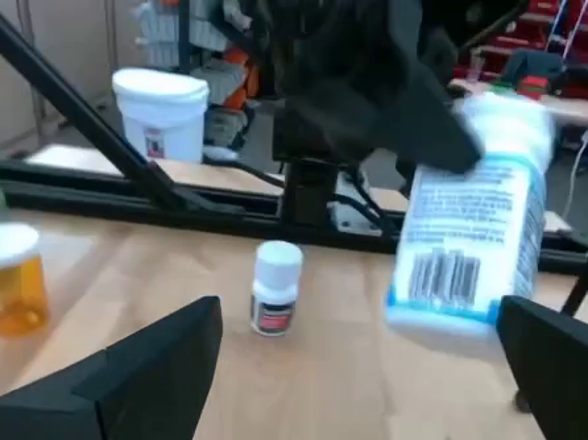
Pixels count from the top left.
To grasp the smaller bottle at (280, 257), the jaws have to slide left.
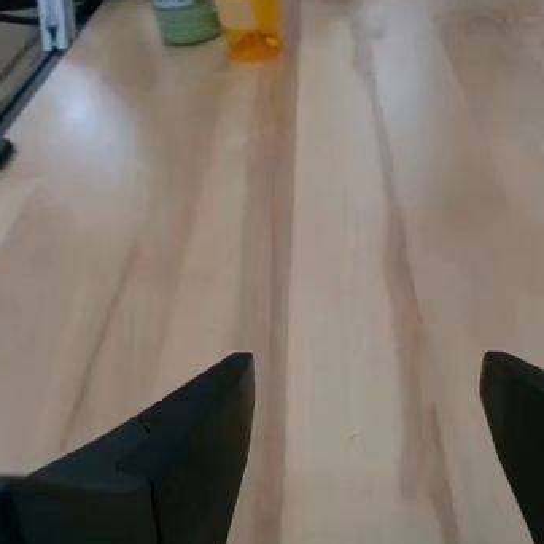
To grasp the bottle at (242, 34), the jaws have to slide left.
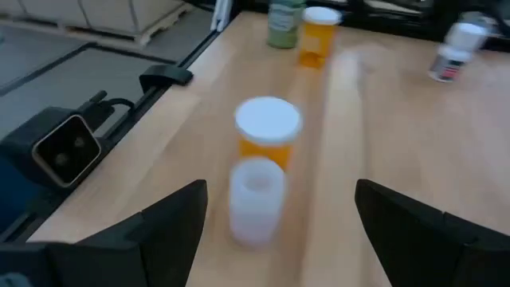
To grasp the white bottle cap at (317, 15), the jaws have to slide right.
